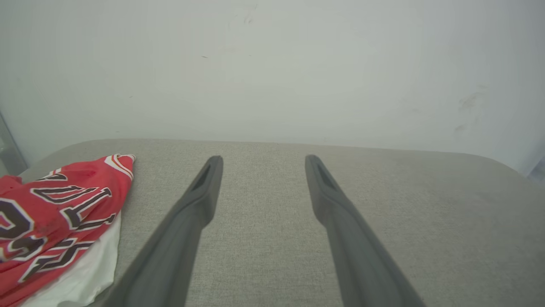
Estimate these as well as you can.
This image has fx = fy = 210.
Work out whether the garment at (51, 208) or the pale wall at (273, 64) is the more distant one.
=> the pale wall
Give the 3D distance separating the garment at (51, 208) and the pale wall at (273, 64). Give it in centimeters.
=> about 50.9 centimeters
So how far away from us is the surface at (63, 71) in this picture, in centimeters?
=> about 51.7 centimeters
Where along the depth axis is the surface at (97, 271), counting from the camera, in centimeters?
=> about 19.5 centimeters
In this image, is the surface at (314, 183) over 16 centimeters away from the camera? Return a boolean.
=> false
